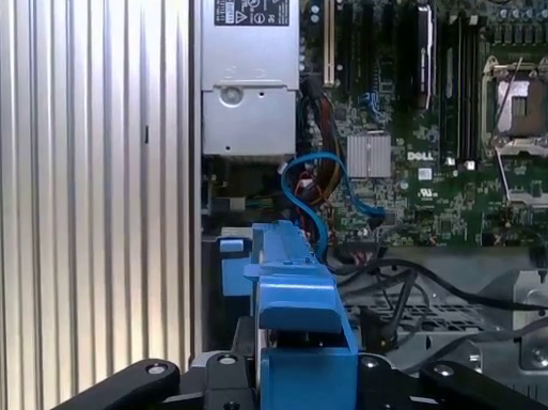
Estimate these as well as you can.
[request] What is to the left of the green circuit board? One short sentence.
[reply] A silver metal box is to the left of the green circuit board.
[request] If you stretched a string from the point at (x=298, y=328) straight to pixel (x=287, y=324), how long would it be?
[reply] 0.3 cm.
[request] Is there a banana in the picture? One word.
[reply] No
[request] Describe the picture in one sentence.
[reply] A wrist or gripper camera looks down at an open computer case with a green circuit board, a metal box, cables and a blue plastic part, beside a ridged metallic surface.
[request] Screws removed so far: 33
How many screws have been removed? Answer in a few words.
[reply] 33 screws
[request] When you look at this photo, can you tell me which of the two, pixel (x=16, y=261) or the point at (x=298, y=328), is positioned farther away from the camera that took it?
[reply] Pixel (x=16, y=261).
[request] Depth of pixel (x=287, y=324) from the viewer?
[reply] 10.7 cm.
